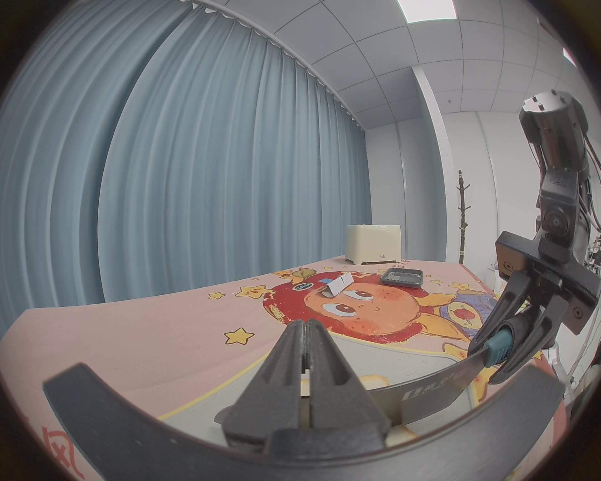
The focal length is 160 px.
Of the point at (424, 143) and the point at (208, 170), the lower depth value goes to the point at (208, 170).
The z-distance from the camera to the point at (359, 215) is 225.8 centimeters.
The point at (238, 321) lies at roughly 21.7 centimeters from the camera.
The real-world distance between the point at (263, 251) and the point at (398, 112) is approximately 296.7 centimeters.
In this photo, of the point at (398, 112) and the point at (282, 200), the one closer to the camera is the point at (282, 200).
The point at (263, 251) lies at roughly 110.3 centimeters from the camera.
